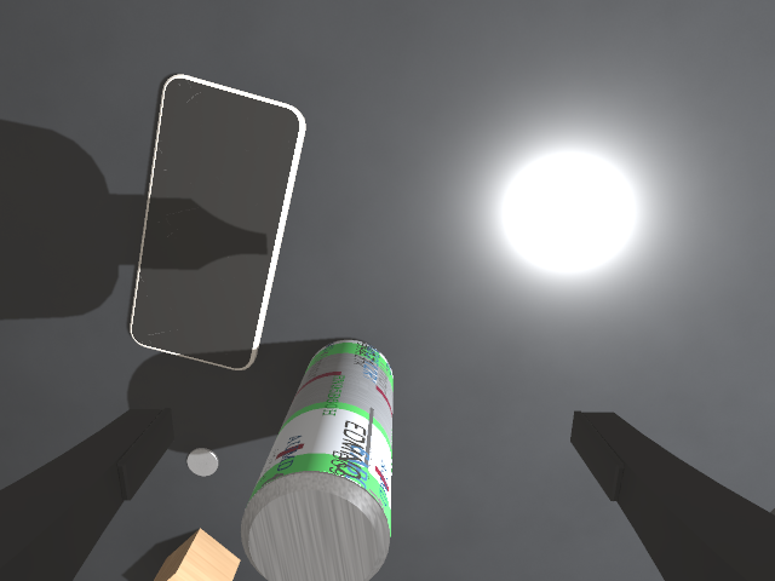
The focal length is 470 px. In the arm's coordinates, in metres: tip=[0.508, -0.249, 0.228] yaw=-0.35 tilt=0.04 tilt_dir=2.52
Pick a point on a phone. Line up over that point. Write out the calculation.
Phone: at (213, 220)
Spot straight below the gripper: (389, 259)
Gap right in the image ≈ -0.097 m
Gap up in the image ≈ 0.021 m
Image right, in the arm's axes = (cos(yaw), sin(yaw)) = (cos(-0.35), sin(-0.35)) = (0.939, -0.343)
Image up, in the arm's axes = (-sin(yaw), cos(yaw)) = (0.343, 0.939)
Move = gap right × image right + gap up × image up = -0.097 × (0.939, -0.343) + 0.021 × (0.343, 0.939) = (-0.084, 0.053) m
Goal = tip + move = (0.508, -0.249) + (-0.084, 0.053) = (0.424, -0.196) m
Distance to move = √((-0.084)² + 0.053²) = 0.099 m
Lined up to begin with (within 0.02 m)? 0.099 ≥ 0.02, so no
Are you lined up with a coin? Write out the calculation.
Coin: at (202, 461)
Spot straight below the gripper: (389, 259)
Gap right in the image ≈ -0.120 m
Gap up in the image ≈ -0.136 m
Image right, in the arm's axes = (cos(yaw), sin(yaw)) = (cos(-0.35), sin(-0.35)) = (0.939, -0.343)
Image up, in the arm's axes = (-sin(yaw), cos(yaw)) = (0.343, 0.939)
Move = gap right × image right + gap up × image up = -0.120 × (0.939, -0.343) + (-0.136) × (0.343, 0.939) = (-0.159, -0.087) m
Goal = tip + move = (0.508, -0.249) + (-0.159, -0.087) = (0.349, -0.336) m
Distance to move = √((-0.159)² + (-0.087)²) = 0.181 m
Lined up (within 0.02 m)? 0.181 ≥ 0.02, so no
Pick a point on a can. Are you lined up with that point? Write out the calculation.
Can: at (327, 473)
Spot straight below the gripper: (389, 259)
Gap right in the image ≈ -0.018 m
Gap up in the image ≈ -0.049 m
Image right, in the arm's axes = (cos(yaw), sin(yaw)) = (cos(-0.35), sin(-0.35)) = (0.939, -0.343)
Image up, in the arm's axes = (-sin(yaw), cos(yaw)) = (0.343, 0.939)
Move = gap right × image right + gap up × image up = -0.018 × (0.939, -0.343) + (-0.049) × (0.343, 0.939) = (-0.034, -0.040) m
Goal = tip + move = (0.508, -0.249) + (-0.034, -0.040) = (0.474, -0.289) m
Distance to move = √((-0.034)² + (-0.040)²) = 0.052 m
Lined up (within 0.02 m)? 0.052 ≥ 0.02, so no
